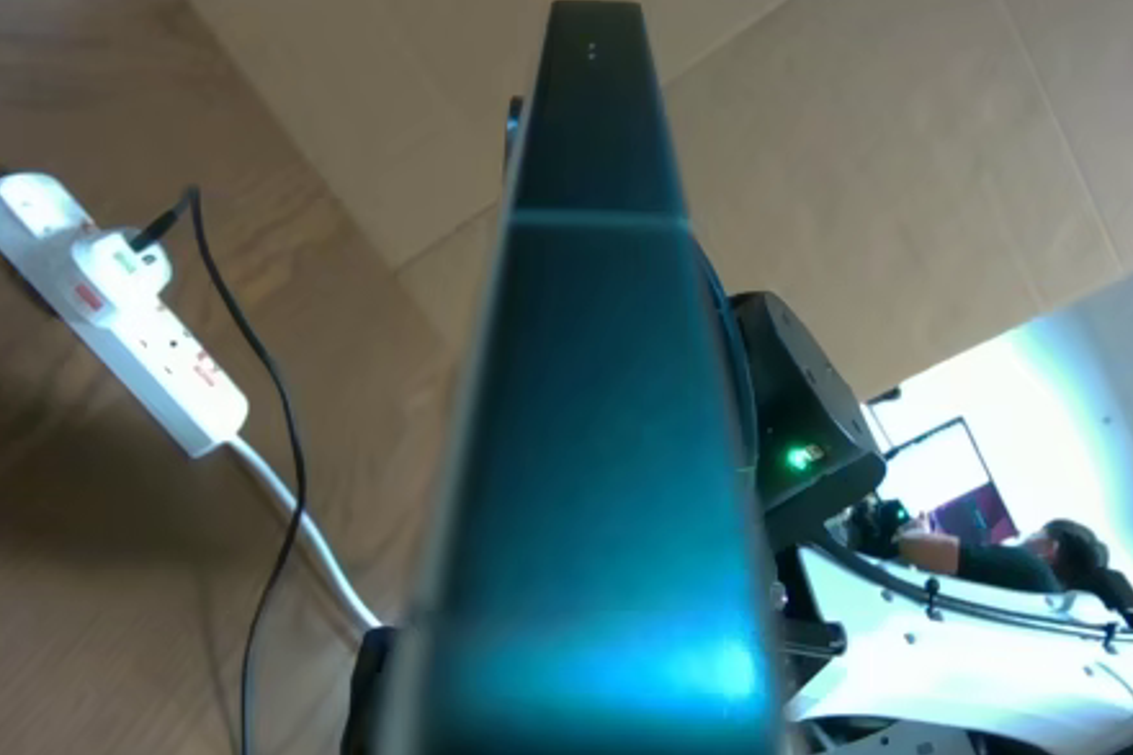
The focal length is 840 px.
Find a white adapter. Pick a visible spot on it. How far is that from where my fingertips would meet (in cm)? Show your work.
Where the fingertips would meet: at (556, 712), depth ≈ 9.5 cm
White adapter: at (99, 277), depth ≈ 49.6 cm
Forward = object depth − fingertip depth = 49.6 − 9.5 = 40.1 cm
Right of the fingertips ≈ -27.7 cm
Down from the fingertips ≈ -11.7 cm
Straight-line distance = √(forward² + right² + down²) = √(40.1² + (-27.7)² + (-11.7)²) = 50.1 cm
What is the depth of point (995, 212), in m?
0.82
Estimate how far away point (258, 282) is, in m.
0.72
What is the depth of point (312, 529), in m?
0.63
